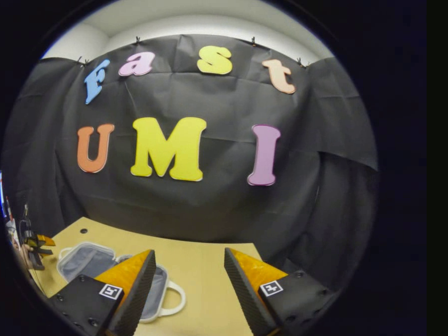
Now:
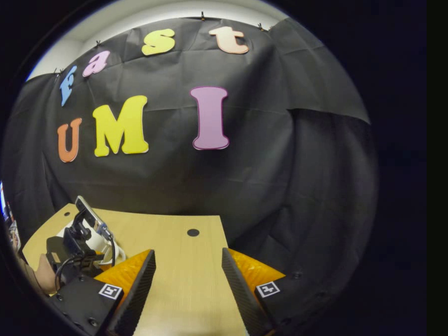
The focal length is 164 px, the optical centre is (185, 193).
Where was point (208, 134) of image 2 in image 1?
[261, 171]
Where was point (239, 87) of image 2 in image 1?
[288, 129]
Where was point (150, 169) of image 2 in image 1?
[200, 198]
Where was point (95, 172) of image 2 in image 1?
[129, 191]
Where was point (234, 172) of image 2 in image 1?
[272, 206]
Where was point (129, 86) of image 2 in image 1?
[183, 103]
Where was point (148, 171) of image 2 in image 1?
[197, 201]
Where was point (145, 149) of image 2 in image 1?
[198, 178]
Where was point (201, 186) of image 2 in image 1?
[242, 217]
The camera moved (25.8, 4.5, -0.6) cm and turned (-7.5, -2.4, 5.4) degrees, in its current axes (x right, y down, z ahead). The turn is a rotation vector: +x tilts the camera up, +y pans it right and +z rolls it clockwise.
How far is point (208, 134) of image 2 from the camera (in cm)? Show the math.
In image 1: (261, 171)
Lens distortion: too large to triangulate
Estimated depth ≈ 69.1 cm
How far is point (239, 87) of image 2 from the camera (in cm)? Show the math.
In image 1: (288, 129)
Lens distortion: too large to triangulate
Estimated depth ≈ 59.5 cm
